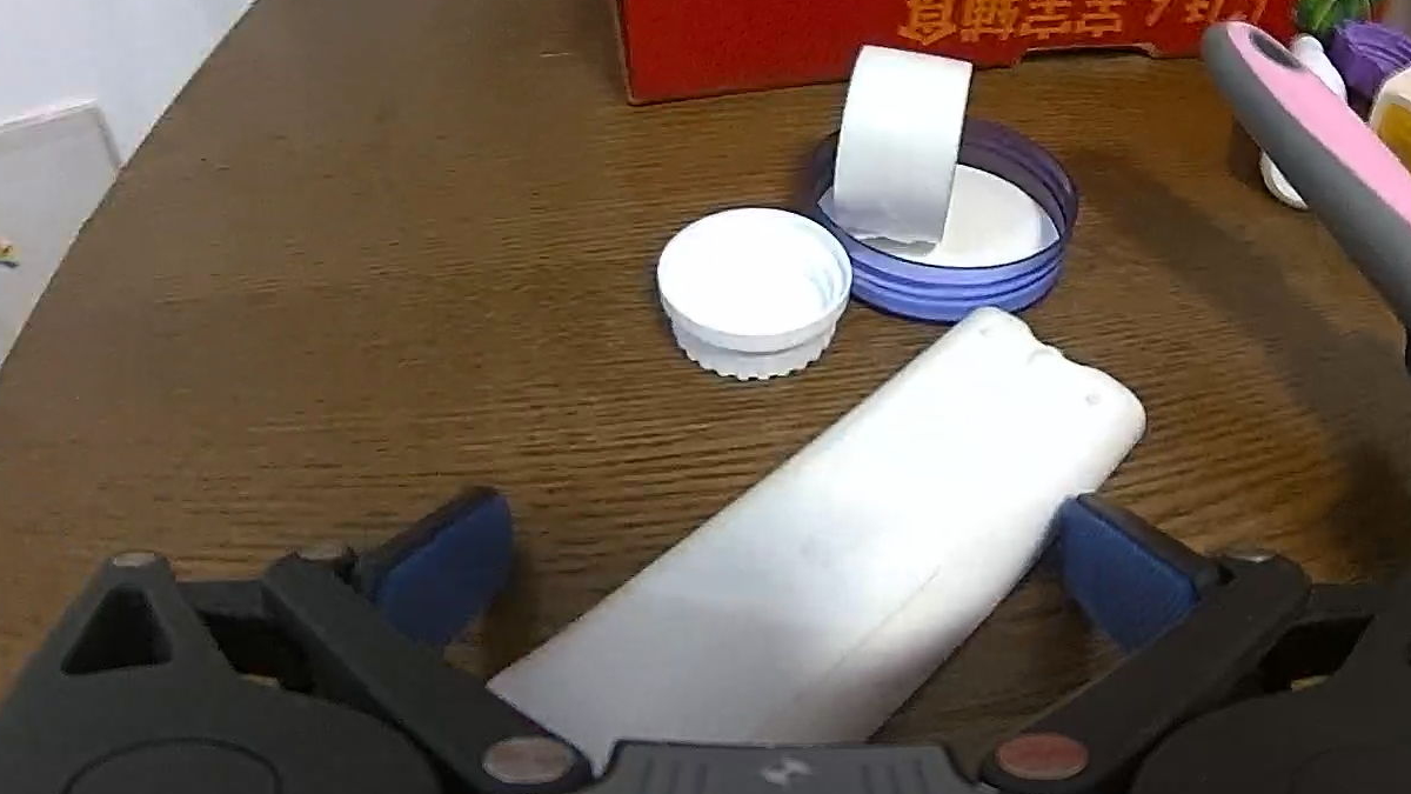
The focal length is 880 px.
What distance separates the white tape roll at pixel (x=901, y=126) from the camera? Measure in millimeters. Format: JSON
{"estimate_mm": 193}

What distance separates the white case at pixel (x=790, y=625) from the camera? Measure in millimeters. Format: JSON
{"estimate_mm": 123}

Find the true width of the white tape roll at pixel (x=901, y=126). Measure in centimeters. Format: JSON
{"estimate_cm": 3}

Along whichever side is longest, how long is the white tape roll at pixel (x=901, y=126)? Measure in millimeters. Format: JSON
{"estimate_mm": 44}

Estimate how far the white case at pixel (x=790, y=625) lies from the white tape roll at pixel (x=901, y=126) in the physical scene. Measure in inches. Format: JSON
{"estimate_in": 4}

